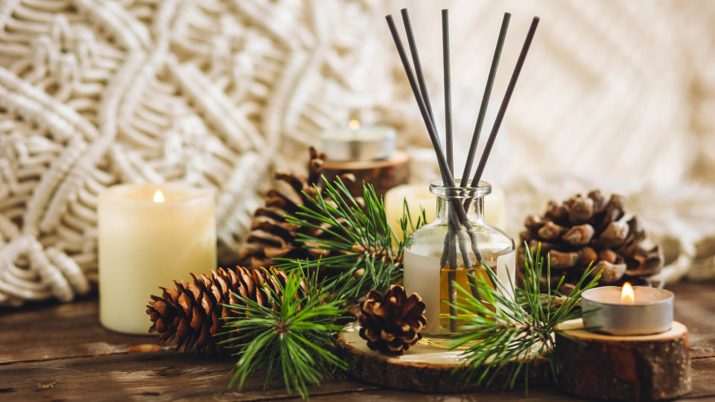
What distance separates the white candle @ (x=150, y=246) from the camera? [cm] Use a full sentence.
The range from the camera to the white candle @ (x=150, y=246) is 57.1 cm.
Depth reading at the glass diffuser bottle @ (x=453, y=264)? [cm] Use a full sentence.
The estimated depth of the glass diffuser bottle @ (x=453, y=264) from the camera is 49.9 cm.
quick q: the green pine sprig @ (x=514, y=322) under 120 cm from the cam? Reply YES or NO.
YES
